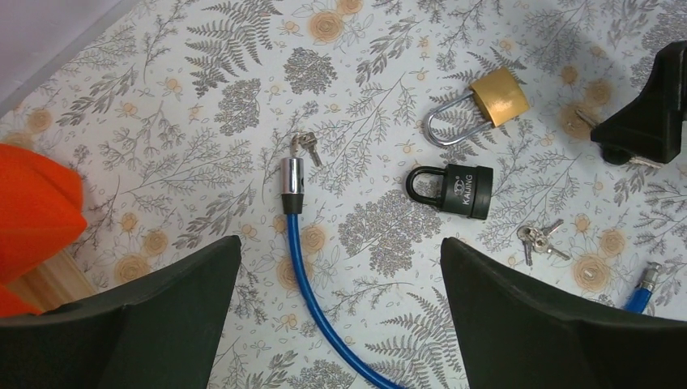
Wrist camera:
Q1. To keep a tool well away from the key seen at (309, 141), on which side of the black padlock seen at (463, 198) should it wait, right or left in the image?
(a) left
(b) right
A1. b

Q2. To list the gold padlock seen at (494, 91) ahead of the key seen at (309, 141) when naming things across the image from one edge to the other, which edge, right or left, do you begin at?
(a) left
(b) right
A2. b

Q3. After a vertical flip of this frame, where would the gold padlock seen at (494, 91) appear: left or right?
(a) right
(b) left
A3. a

